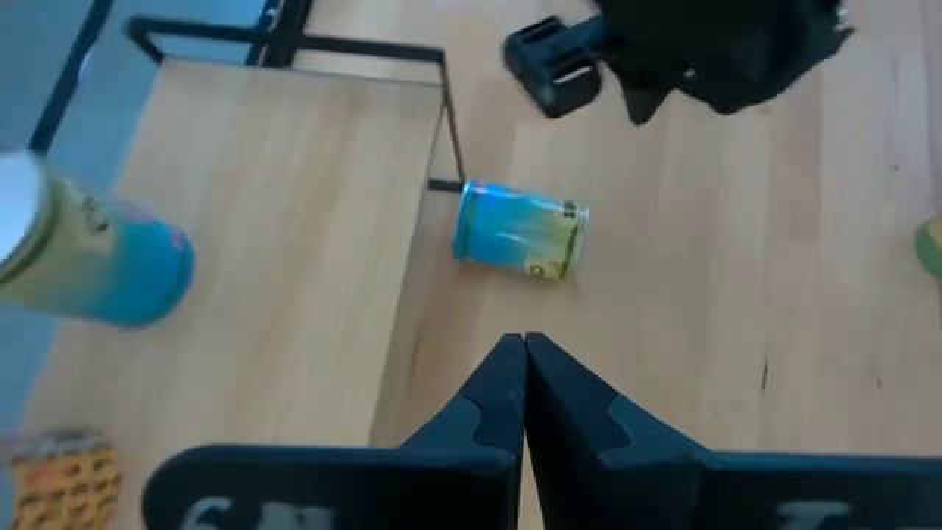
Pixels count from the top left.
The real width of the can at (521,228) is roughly 61 mm.
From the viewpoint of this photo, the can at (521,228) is 367 mm away.
